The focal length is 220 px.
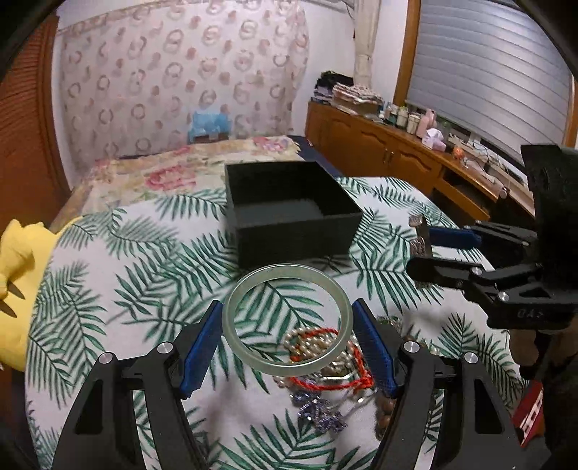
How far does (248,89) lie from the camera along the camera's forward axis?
5.328 feet

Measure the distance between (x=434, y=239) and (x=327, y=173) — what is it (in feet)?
0.517

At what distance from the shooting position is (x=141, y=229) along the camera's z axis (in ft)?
0.795

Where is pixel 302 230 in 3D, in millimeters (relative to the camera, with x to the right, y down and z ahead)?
(12, -15, 203)

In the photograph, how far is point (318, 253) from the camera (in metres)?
0.238

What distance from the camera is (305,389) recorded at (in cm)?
14.2

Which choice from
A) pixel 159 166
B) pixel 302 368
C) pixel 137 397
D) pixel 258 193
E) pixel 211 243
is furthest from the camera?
pixel 159 166

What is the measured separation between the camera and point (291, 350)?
0.158 meters

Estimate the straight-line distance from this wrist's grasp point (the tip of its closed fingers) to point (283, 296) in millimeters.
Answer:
75

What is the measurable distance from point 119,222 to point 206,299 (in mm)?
193

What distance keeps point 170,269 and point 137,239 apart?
0.249 feet

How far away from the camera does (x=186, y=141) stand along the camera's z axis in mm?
1721

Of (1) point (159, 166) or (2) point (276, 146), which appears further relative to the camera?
(2) point (276, 146)

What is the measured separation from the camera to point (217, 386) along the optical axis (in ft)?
0.450

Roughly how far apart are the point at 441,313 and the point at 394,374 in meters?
0.199

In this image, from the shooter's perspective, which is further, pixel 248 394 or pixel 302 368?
pixel 248 394

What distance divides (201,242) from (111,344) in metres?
0.151

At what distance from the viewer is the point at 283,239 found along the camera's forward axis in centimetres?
20.5

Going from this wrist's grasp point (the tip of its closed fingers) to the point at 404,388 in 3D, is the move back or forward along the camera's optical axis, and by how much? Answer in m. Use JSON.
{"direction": "back", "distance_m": 0.076}

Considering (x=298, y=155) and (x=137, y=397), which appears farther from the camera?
(x=298, y=155)

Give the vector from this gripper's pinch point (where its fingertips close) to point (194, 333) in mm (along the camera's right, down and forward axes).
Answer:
(-41, 3, -45)

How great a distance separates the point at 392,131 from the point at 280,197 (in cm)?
137.6

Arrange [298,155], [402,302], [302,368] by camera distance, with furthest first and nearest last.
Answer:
1. [298,155]
2. [402,302]
3. [302,368]

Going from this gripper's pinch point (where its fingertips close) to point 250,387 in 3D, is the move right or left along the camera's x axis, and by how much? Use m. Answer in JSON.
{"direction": "left", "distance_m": 0.028}

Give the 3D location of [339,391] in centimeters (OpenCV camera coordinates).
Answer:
(4.0, 11.3, 14.5)

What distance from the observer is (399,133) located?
4.023ft

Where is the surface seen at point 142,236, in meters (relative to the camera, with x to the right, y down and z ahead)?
(-0.183, -0.012, 0.235)
